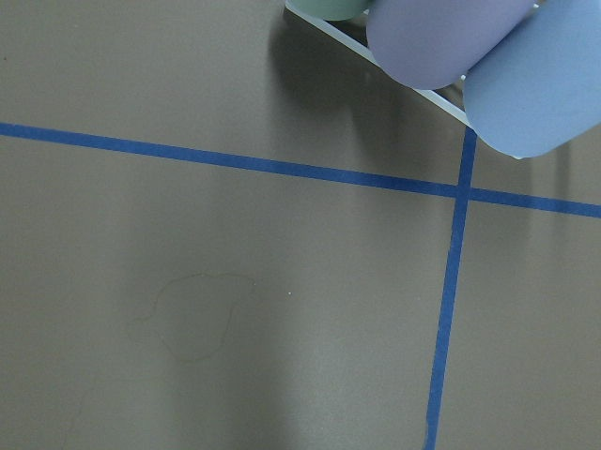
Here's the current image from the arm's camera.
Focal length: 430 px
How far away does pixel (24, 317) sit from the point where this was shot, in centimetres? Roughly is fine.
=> roughly 34 cm
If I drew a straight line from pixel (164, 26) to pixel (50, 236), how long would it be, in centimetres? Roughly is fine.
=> roughly 19 cm
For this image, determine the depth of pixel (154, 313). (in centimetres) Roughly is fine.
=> roughly 34 cm
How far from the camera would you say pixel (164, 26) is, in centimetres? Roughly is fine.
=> roughly 35 cm
